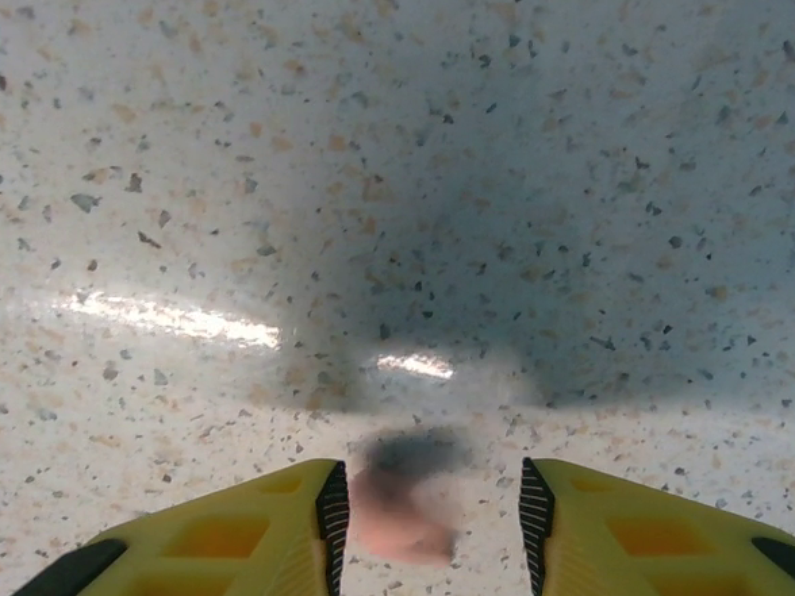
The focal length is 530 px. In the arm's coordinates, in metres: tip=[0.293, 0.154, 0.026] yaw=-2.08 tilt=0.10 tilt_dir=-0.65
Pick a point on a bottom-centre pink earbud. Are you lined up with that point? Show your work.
Bottom-centre pink earbud: pixel (392, 519)
Going straight down, the gripper lands at: (431, 428)
Gap right in the picture ≈ -0.009 m
Gap up in the picture ≈ -0.025 m
Picture right, in the arm's axes = (cos(yaw), sin(yaw)) = (cos(-2.08), sin(-2.08)) = (-0.487, -0.873)
Picture up, in the arm's axes = (-sin(yaw), cos(yaw)) = (0.873, -0.487)
Move = gap right × picture right + gap up × picture up = -0.009 × (-0.487, -0.873) + (-0.025) × (0.873, -0.487) = (-0.017, 0.020) m
Goal = tip + move = (0.293, 0.154) + (-0.017, 0.020) = (0.276, 0.174) m
Distance to move = √((-0.017)² + 0.020²) = 0.026 m
Lined up (within 0.02 m)? 0.026 ≥ 0.02, so no
